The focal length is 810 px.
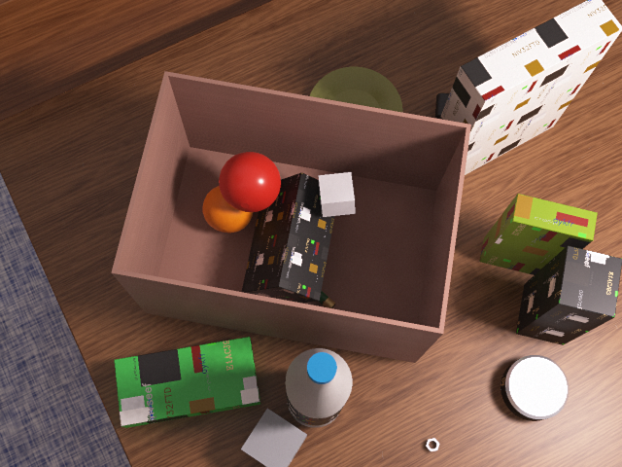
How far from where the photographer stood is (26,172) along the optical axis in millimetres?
1184

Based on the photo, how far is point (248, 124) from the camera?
1.08m

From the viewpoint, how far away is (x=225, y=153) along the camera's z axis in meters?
1.20

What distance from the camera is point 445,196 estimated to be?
1.06 m

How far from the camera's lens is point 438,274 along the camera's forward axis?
98.9cm

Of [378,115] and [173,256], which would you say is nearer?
[378,115]

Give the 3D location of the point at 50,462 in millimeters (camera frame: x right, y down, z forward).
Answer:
(-585, 513, 1813)

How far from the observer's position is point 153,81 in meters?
1.23

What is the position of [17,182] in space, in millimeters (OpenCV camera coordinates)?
(-429, -74, 1179)

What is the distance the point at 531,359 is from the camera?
1.08 meters

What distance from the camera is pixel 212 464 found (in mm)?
1066

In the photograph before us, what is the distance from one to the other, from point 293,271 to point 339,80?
34.4 centimetres

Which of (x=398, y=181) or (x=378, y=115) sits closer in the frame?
(x=378, y=115)

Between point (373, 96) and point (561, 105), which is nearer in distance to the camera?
point (561, 105)

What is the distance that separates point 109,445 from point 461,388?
40.00 inches

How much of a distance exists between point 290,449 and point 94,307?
0.34 metres

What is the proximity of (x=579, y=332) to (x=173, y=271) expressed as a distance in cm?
55.3
